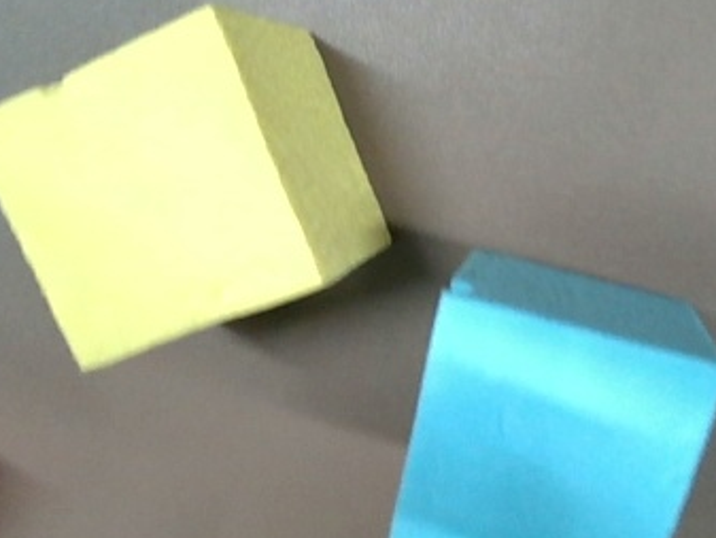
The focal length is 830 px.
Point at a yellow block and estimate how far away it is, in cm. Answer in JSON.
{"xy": [179, 188], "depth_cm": 17.0}
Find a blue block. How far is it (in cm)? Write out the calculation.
Location: (572, 385)
Endpoints: (418, 398), (693, 472)
Size in pixels = sqrt((693 - 418)^2 + (472 - 398)^2) = 285 px
Physical size: about 5.9 cm
Depth = focal length * physical size / size in pixels = 830 * 5.9 / 285 = 17.2 cm
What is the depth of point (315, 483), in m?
0.248
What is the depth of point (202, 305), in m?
0.176
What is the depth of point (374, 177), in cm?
22.3
